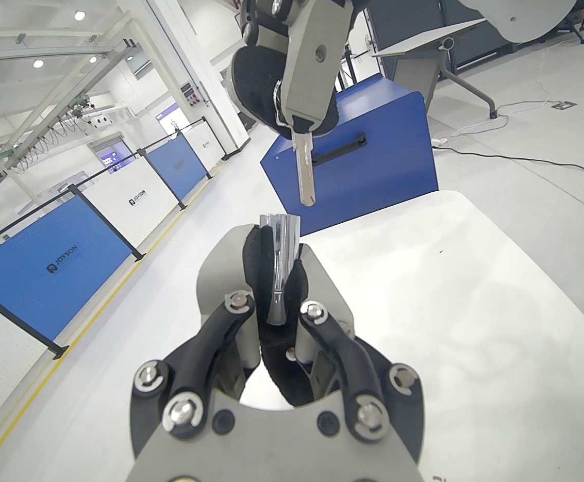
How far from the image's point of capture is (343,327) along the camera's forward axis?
86 mm

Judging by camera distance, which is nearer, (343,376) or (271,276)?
(343,376)

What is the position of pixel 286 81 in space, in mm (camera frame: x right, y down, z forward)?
(-2, -71, 111)

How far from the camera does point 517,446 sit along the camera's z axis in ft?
0.694

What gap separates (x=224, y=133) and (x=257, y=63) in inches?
264.69

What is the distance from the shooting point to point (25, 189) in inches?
158.10

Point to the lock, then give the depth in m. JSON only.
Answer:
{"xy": [282, 233], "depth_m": 0.110}

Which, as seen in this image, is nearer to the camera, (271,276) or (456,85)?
(271,276)

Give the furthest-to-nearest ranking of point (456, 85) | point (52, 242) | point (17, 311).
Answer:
point (456, 85), point (52, 242), point (17, 311)

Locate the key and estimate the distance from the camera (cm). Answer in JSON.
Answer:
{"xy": [304, 171], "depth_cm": 12.8}

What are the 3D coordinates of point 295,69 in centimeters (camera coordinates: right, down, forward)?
(0.2, -7.4, 10.7)

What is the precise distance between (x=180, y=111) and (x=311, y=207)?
6343 mm

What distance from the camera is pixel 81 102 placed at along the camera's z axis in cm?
487.5

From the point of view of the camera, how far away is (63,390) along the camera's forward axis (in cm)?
165.4

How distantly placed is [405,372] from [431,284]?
0.379m

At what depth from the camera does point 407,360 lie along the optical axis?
1.061 feet

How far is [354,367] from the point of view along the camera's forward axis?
70 millimetres

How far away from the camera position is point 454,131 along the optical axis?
2141 mm

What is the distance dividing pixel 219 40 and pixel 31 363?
742.6cm
